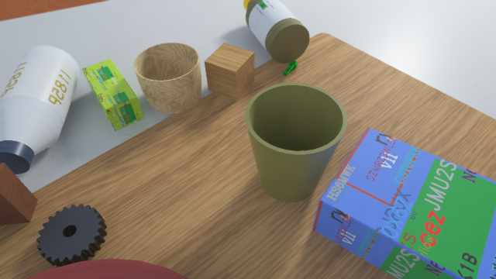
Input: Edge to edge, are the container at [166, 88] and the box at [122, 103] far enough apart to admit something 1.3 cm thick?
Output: nope
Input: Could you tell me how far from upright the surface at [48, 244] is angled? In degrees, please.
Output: 90 deg
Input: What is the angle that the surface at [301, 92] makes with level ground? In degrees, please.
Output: 81 deg
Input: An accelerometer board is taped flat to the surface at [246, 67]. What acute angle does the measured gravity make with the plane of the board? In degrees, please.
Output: 1 deg
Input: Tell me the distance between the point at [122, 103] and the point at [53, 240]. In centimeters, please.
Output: 13.6 cm
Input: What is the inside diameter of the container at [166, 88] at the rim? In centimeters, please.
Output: 6.3 cm
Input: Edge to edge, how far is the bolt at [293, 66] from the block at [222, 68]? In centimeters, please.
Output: 3.3 cm
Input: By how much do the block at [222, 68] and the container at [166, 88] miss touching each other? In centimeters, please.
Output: 0.5 cm
